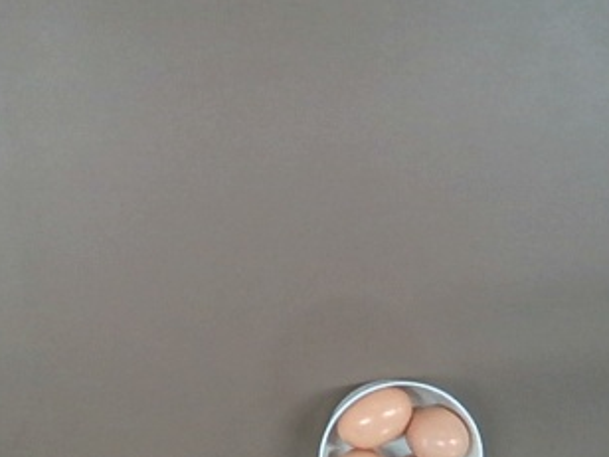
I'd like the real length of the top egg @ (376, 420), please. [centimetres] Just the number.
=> 5.6
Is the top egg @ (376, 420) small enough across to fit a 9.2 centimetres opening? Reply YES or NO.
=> YES
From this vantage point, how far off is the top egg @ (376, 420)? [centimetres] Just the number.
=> 55.2
